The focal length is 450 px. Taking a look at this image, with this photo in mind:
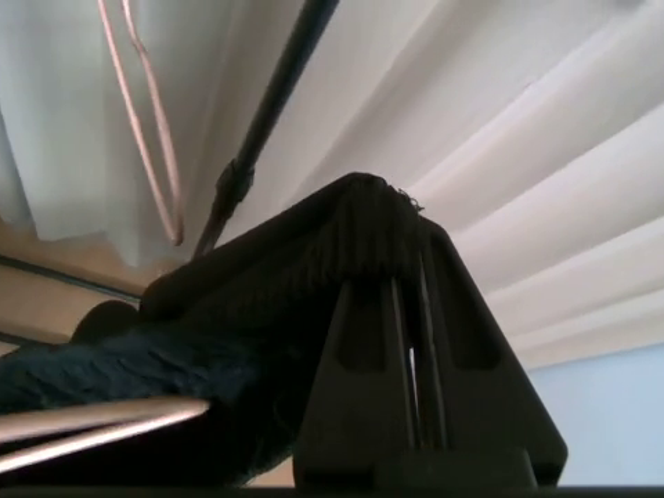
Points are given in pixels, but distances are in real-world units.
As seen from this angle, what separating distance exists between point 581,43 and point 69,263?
118.5cm

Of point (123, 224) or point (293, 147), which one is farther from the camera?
point (123, 224)

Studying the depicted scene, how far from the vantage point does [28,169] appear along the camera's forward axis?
2.843 ft

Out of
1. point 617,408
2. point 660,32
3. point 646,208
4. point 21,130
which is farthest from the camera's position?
point 617,408

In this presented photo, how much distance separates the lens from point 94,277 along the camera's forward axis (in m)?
1.168

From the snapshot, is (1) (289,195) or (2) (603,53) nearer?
(2) (603,53)

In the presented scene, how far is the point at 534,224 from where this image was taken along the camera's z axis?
0.716 m

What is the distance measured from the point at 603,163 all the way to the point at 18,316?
1223 millimetres

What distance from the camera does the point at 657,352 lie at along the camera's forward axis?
978 millimetres

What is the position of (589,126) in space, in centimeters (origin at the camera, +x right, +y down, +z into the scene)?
(31.2, -14.8, 51.4)

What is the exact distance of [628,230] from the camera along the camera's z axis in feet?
2.146

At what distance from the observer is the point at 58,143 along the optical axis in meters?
0.816

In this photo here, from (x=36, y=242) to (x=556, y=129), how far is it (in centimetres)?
118.2

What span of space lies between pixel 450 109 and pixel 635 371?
879mm

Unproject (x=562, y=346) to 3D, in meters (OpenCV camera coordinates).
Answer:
(0.601, 0.255, 1.114)

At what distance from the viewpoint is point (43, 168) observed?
88.0cm

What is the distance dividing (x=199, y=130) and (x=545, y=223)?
590 mm

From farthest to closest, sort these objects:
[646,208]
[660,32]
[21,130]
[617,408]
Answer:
[617,408] → [21,130] → [646,208] → [660,32]

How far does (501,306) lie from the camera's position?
39.54 inches

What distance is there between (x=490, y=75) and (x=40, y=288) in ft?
3.641

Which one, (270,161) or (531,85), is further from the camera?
(270,161)

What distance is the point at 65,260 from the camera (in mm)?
1153

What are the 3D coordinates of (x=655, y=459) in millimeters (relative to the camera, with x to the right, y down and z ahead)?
(713, 467, 919)
